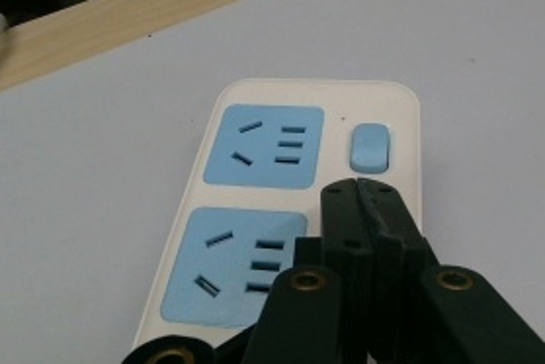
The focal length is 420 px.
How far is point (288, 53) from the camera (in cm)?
20.2
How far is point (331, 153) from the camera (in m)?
0.130
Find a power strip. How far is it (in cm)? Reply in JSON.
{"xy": [301, 134], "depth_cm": 13.5}
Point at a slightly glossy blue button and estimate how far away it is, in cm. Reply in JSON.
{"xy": [370, 134], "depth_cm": 13.1}
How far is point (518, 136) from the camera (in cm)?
16.6
